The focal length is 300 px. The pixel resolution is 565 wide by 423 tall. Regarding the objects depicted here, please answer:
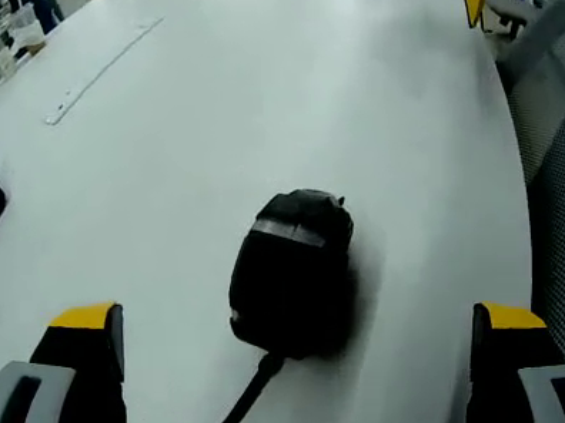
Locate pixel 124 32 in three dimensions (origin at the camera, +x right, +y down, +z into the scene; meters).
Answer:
(-0.332, -0.347, 0.473)

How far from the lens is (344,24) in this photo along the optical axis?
14.52 inches

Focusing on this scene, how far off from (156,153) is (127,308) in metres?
0.154

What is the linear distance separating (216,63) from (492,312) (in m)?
0.385

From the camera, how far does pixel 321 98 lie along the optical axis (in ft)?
0.956

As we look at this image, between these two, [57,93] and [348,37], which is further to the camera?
[57,93]

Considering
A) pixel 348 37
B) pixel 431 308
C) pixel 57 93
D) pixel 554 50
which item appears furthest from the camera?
pixel 57 93

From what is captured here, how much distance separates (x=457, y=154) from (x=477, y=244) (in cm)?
8.9

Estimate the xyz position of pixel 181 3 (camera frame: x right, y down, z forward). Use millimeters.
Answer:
(-227, -430, 505)

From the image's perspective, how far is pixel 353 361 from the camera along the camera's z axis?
0.577 ft

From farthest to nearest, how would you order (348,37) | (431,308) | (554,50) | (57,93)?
(57,93) → (348,37) → (554,50) → (431,308)

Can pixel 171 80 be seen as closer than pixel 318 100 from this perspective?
No

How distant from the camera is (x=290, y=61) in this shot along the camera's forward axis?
332 millimetres

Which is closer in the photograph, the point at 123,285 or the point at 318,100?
the point at 123,285

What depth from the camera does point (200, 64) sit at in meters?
0.354

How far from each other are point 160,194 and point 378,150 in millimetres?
198

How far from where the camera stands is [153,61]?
0.380 meters

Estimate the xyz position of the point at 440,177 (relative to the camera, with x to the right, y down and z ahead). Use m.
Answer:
(0.134, -0.026, 0.231)

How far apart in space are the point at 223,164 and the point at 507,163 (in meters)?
0.268

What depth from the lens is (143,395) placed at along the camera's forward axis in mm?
173

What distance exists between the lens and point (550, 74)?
22.0 centimetres

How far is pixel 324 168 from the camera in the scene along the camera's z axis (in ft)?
0.817

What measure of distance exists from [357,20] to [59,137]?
18.39 inches
